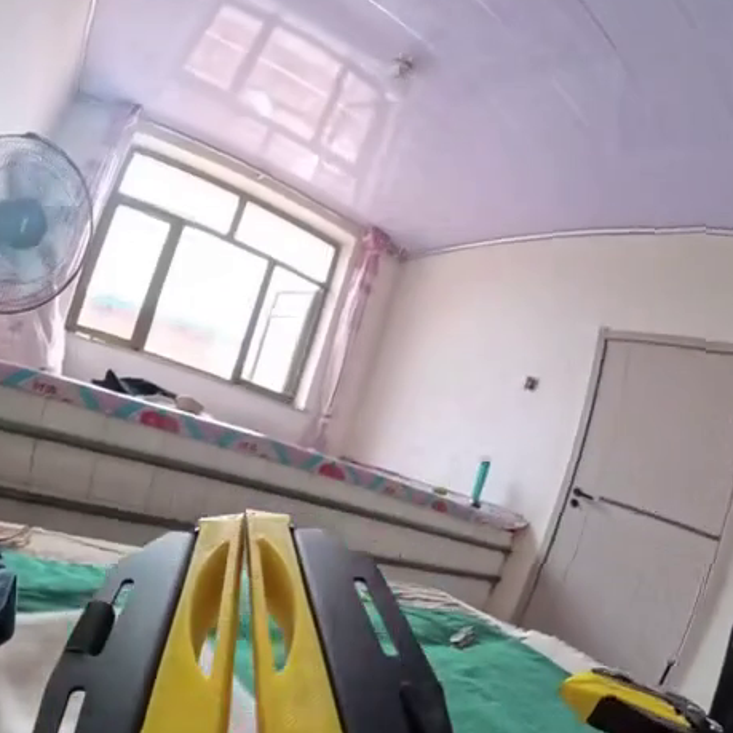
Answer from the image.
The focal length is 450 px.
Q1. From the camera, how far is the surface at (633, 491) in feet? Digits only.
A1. 8.1

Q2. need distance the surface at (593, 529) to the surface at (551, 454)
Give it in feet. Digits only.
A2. 2.0

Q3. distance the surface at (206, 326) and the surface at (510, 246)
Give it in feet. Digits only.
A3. 8.9

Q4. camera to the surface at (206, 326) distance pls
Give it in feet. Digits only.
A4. 12.6

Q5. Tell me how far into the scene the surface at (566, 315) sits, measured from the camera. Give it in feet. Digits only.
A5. 11.0

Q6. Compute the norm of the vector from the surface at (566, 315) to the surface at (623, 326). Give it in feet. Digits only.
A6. 1.5

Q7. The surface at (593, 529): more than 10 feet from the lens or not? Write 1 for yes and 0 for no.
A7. 0

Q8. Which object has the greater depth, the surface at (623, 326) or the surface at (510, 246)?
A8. surface at (510, 246)

